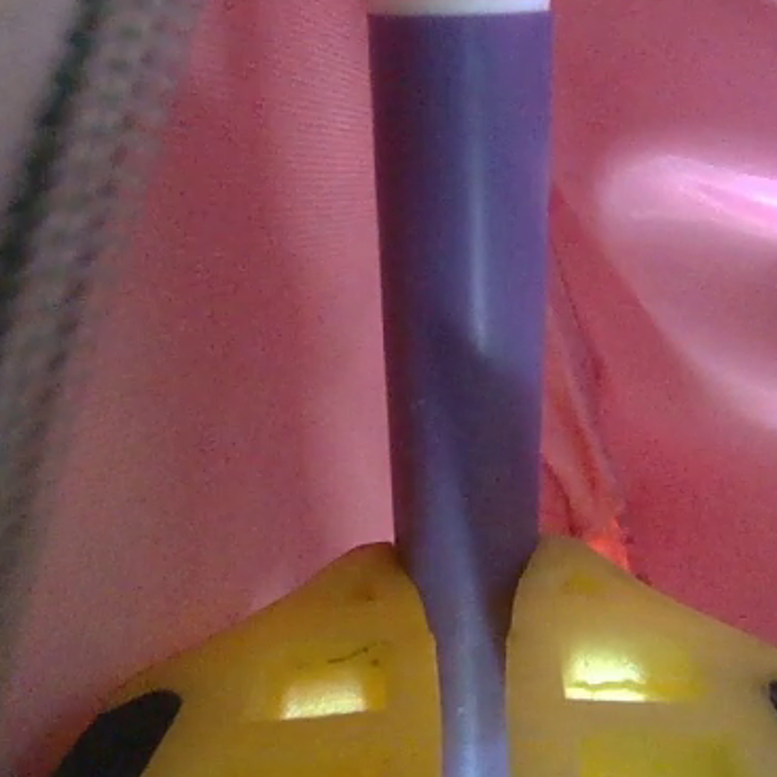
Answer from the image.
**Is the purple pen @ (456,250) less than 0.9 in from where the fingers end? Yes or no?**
No.

